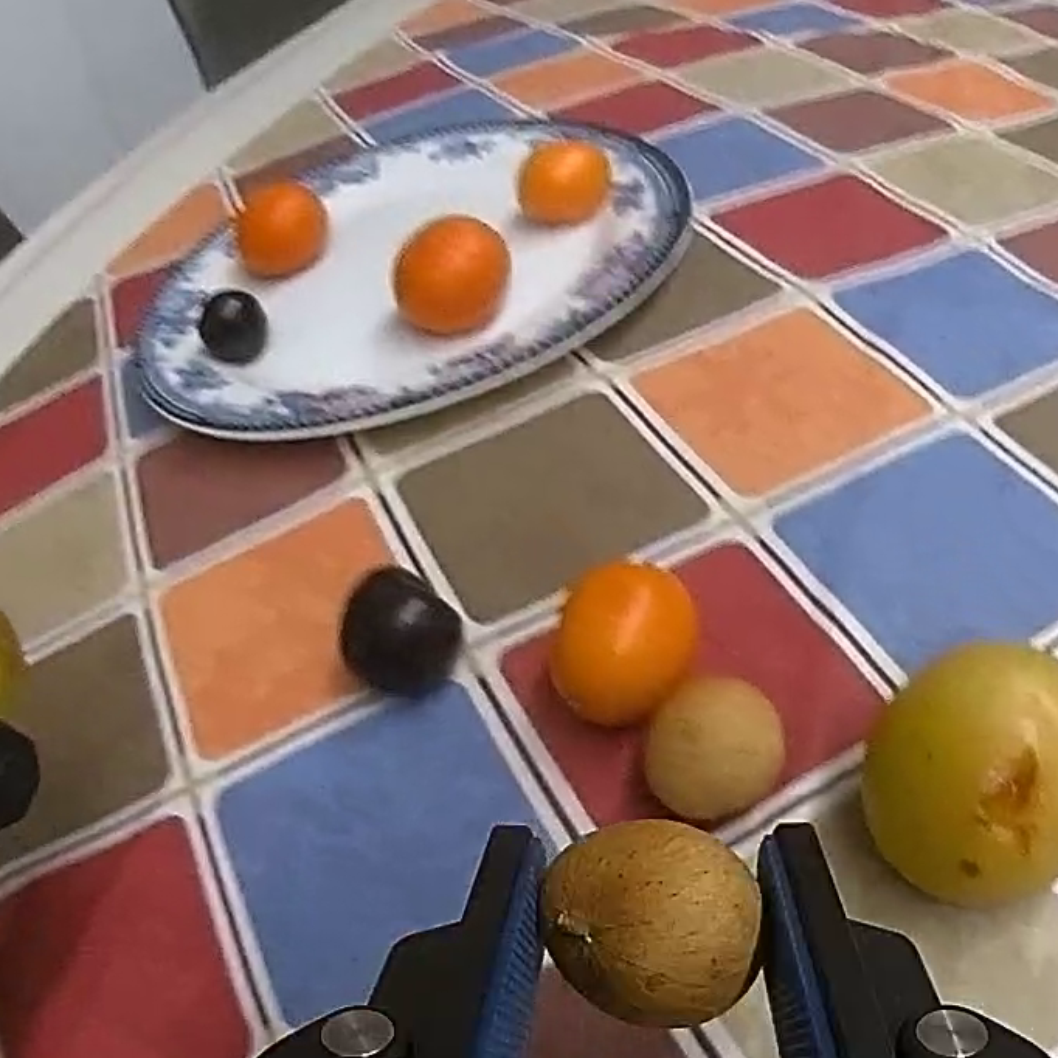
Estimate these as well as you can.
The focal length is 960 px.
Query: A gripper starting at the camera moves straight at a fixed speed. Which of the small brown fruit at x=649, y=911 or the small yellow fruit at x=717, y=729 takes less time to reach?
Result: the small brown fruit
Query: With +z pointing forward from the camera, does the small yellow fruit at x=717, y=729 have the lesser z coordinate compared with the small brown fruit at x=649, y=911?
Result: no
